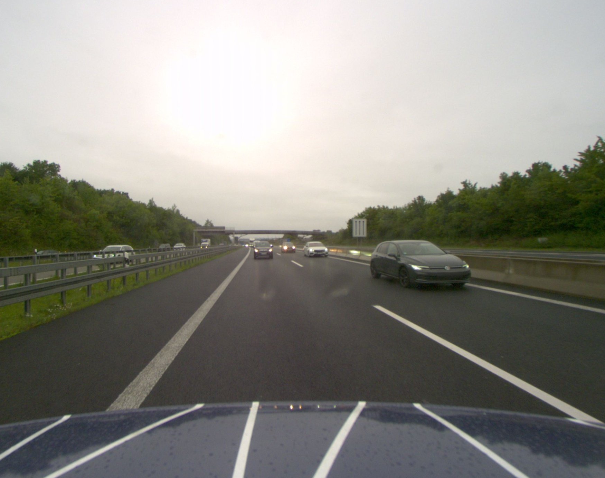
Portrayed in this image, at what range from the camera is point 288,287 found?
451 inches

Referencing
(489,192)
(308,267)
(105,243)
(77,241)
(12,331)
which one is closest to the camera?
(12,331)

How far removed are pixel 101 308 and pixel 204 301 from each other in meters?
2.80

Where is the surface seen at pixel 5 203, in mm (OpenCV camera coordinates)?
(-42474, -5088, 38931)

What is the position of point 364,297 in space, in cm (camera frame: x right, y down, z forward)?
(165, 168, 934)

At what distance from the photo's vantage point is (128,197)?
7086 cm

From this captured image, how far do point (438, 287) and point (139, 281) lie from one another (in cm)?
1179

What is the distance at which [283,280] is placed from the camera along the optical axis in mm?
13204

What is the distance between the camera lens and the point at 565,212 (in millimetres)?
40096

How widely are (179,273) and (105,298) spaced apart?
863 centimetres

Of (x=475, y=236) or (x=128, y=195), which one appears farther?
(x=128, y=195)

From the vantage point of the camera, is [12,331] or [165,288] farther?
[165,288]

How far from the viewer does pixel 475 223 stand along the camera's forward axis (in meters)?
51.6

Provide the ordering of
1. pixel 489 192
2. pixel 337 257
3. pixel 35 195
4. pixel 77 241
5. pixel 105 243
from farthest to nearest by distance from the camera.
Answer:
1. pixel 489 192
2. pixel 105 243
3. pixel 77 241
4. pixel 35 195
5. pixel 337 257

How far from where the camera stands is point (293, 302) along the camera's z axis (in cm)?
854

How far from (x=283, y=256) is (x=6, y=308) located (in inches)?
1080

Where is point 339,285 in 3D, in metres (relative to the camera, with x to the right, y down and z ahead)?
(1.20, 1.70, 11.78)

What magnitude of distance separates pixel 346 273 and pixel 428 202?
61.7 metres

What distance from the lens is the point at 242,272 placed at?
55.3ft

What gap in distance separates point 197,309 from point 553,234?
46.0m

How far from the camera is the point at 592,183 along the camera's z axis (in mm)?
39943

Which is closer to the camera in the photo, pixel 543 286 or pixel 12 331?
pixel 12 331

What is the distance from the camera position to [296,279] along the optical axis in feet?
45.0
